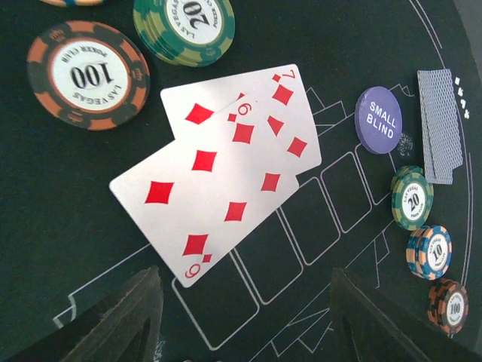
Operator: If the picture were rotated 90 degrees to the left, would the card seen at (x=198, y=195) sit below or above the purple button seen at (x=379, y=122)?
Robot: Below.
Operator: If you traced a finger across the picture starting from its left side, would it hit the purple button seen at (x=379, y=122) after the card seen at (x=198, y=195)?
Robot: Yes.
